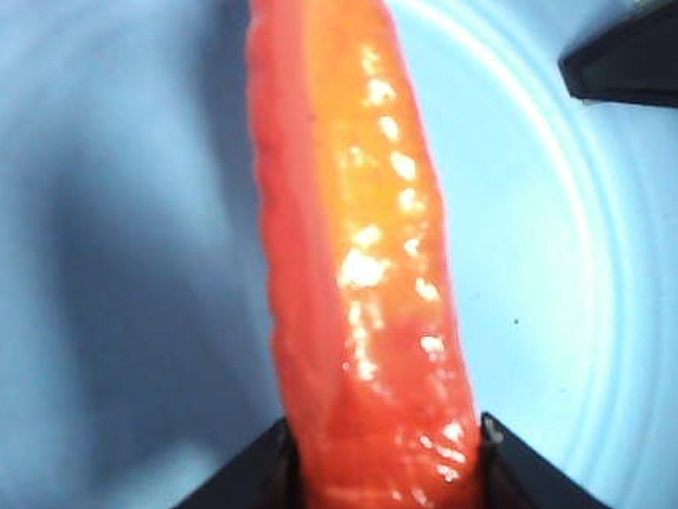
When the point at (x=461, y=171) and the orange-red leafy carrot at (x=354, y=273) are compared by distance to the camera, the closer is the orange-red leafy carrot at (x=354, y=273).
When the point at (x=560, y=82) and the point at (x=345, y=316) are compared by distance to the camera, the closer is the point at (x=345, y=316).
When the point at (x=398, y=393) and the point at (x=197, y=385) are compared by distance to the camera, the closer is the point at (x=398, y=393).
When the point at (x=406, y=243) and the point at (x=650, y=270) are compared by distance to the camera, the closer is the point at (x=406, y=243).
